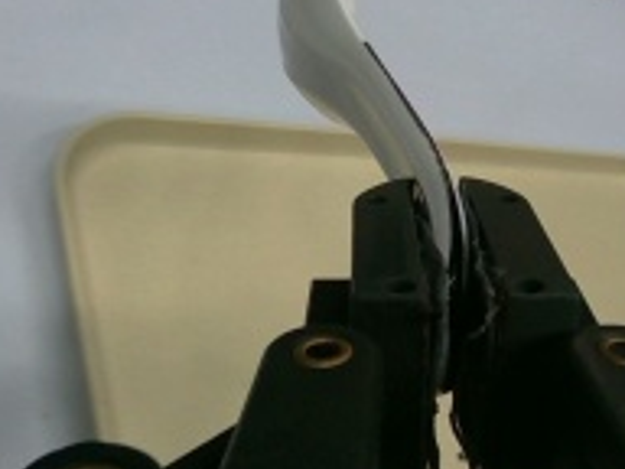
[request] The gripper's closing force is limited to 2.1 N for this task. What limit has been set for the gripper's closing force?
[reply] The closing force is limited to 2.1 N.
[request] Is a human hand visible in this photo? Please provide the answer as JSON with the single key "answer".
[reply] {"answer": "no"}
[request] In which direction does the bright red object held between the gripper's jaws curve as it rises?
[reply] The held object is white, not red; it curves to the left.
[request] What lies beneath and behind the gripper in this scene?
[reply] A beige tray on a pale surface
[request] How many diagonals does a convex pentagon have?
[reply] Five diagonals
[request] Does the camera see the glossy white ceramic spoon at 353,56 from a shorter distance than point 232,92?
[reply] Yep
